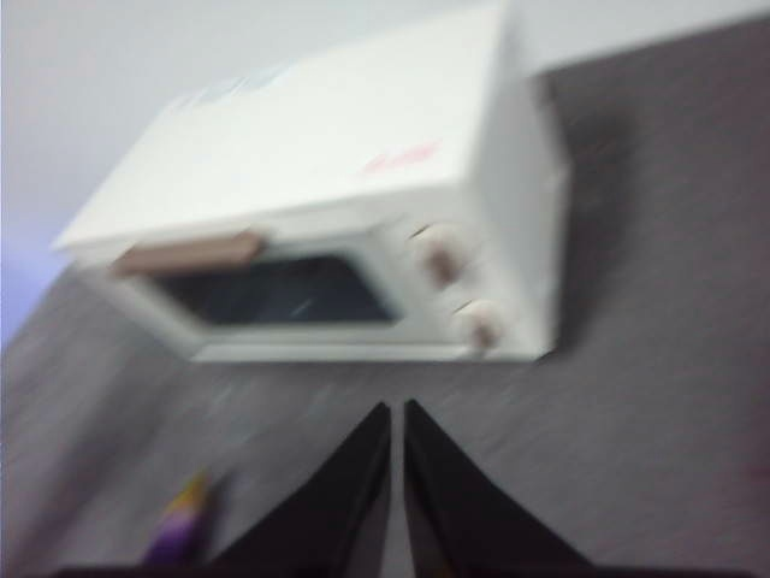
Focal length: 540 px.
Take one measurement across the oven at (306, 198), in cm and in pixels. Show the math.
Actual span ≈ 26.1 cm
Edge pixels: (268, 75), (357, 361)
Apparent span = √((357 − 268)² + (361 − 75)²) = 300 px
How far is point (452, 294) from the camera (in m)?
0.35
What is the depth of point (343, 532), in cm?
7.2
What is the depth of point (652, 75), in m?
0.60
